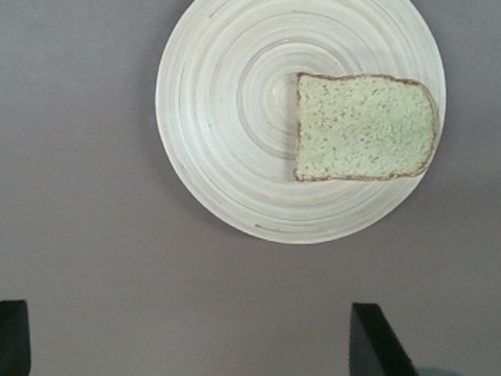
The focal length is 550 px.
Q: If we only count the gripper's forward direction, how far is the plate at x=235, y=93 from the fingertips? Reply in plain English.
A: Still 441 millimeters.
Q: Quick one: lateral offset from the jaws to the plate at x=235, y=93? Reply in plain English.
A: 22 millimeters to the right or so.
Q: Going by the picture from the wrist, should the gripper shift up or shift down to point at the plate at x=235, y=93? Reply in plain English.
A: It's up.
